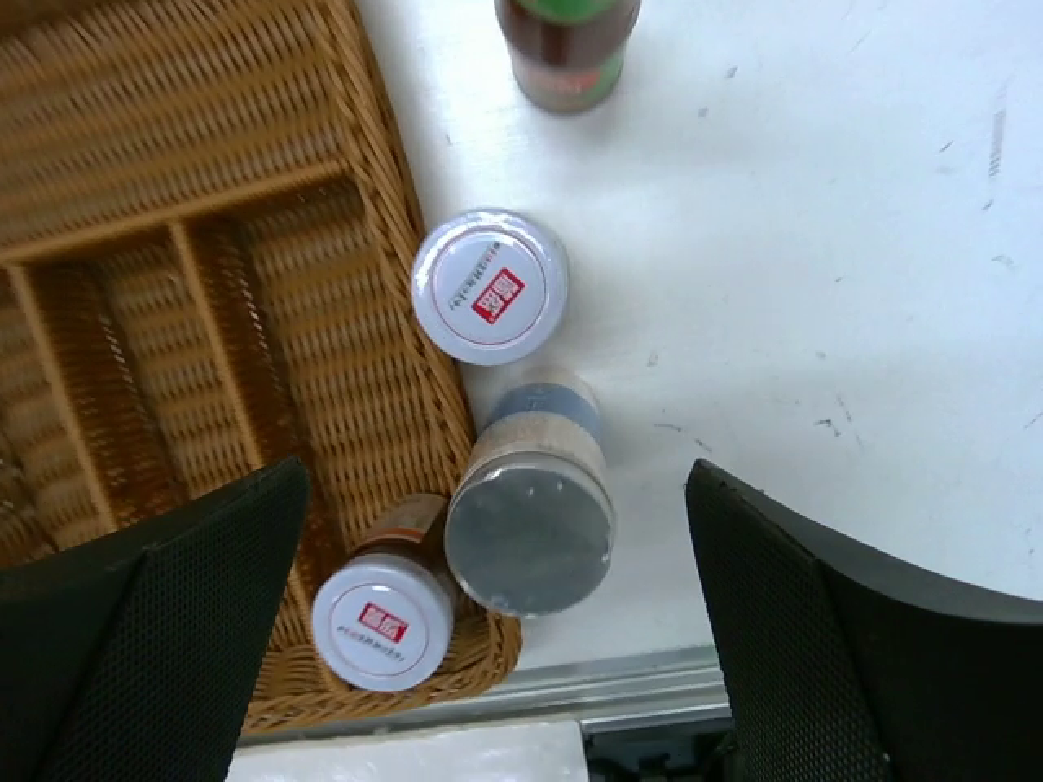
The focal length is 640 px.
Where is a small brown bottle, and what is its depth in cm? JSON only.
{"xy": [566, 44], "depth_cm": 21.5}
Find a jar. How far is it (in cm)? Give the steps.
Pixel: (530, 525)
Edge pixels: (457, 492), (607, 492)
Apparent size = 607 - 457 = 150 px
Actual size: about 5.0 cm
Depth = focal length * actual size / apparent size = 640 * 5.0 / 150 = 21.3 cm
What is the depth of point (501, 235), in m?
0.24
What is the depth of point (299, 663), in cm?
37.8
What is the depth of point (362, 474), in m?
0.36
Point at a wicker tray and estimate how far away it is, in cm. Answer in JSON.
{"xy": [212, 220], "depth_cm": 30.0}
